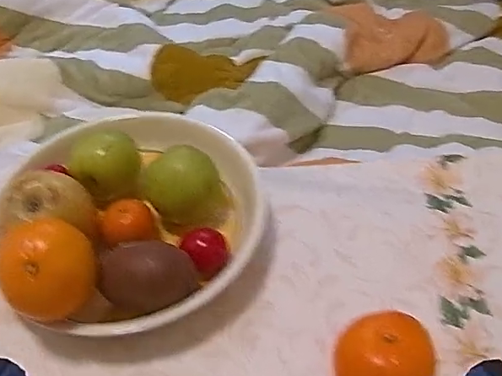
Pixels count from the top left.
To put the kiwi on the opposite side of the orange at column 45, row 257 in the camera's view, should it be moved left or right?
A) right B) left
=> B
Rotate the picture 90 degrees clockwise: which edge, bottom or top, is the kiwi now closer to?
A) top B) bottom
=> A
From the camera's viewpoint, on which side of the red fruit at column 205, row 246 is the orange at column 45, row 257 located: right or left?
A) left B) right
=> A
